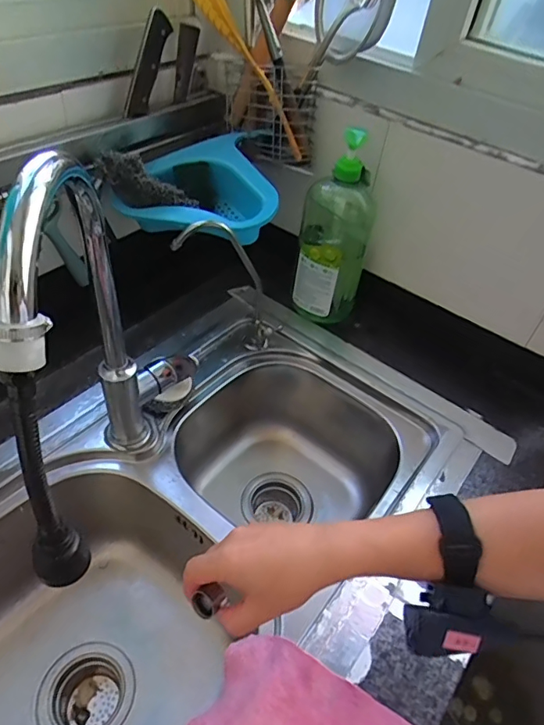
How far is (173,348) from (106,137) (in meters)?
0.316

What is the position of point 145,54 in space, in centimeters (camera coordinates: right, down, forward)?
(-17.9, -43.8, 70.8)

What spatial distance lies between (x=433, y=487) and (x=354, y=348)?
0.266 meters

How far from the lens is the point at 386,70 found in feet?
2.472

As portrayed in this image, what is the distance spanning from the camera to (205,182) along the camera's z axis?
0.766 m

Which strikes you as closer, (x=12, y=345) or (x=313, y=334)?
(x=12, y=345)

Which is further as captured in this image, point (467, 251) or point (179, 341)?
point (467, 251)

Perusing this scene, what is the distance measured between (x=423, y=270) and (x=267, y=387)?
0.523m

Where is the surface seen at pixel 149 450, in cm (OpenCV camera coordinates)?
(-15.9, 11.4, 64.9)

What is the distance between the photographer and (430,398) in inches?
29.57

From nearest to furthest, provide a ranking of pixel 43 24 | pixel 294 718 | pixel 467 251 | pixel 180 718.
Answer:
pixel 294 718
pixel 180 718
pixel 43 24
pixel 467 251

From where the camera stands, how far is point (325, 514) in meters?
0.790

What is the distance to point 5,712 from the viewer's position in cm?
57.1

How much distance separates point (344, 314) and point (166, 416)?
1.232 feet

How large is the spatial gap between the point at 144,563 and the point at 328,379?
383 millimetres

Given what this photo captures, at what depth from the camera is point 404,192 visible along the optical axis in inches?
35.86

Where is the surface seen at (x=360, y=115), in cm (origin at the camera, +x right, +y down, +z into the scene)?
(14.0, -38.9, 78.5)

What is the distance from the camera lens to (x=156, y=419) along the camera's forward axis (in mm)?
664

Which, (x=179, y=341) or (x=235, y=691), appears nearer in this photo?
(x=235, y=691)

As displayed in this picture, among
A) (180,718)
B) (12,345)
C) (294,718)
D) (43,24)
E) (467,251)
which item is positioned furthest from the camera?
(467,251)

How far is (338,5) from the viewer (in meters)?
0.716

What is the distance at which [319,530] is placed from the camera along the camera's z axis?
0.377 m

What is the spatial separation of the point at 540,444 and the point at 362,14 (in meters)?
0.654
